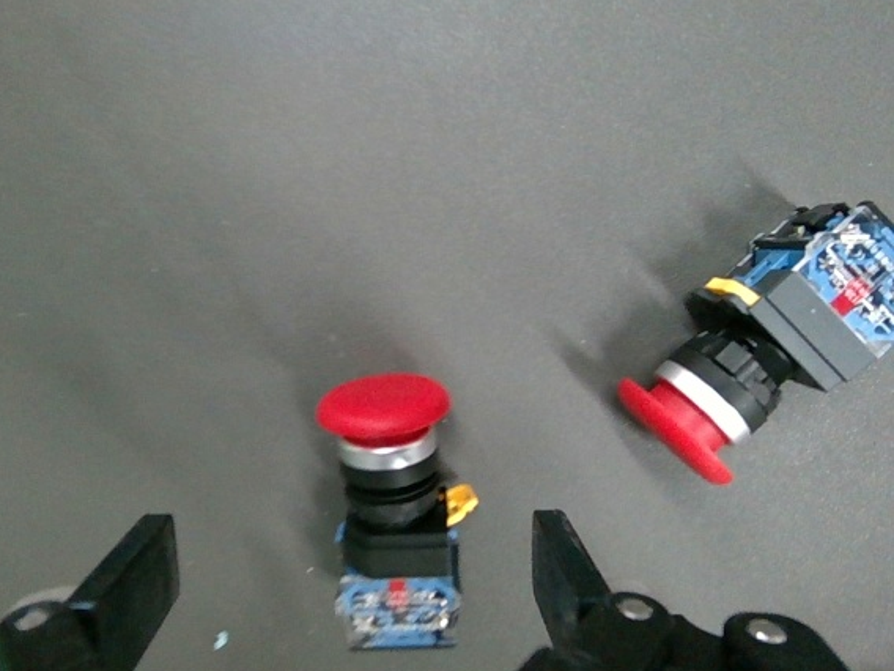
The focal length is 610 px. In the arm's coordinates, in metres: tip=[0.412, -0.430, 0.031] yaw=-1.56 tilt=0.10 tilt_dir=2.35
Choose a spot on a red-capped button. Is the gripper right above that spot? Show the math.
Red-capped button: pixel (391, 522)
Spot straight below the gripper: (360, 540)
Gap right in the picture ≈ 0.009 m
Gap up in the picture ≈ 0.005 m
Picture right, in the arm's axes = (cos(yaw), sin(yaw)) = (cos(-1.56), sin(-1.56)) = (0.011, -1.000)
Picture up, in the arm's axes = (-sin(yaw), cos(yaw)) = (1.000, 0.011)
Move = gap right * picture right + gap up * picture up = 0.009 * (0.011, -1.000) + 0.005 * (1.000, 0.011) = (0.005, -0.009) m
Target = tip + move = (0.412, -0.430) + (0.005, -0.009) = (0.417, -0.439) m
Distance to move = sqrt(0.005^2 + (-0.009)^2) = 0.010 m
Lined up (within 0.02 m)? 0.010 < 0.02, so yes
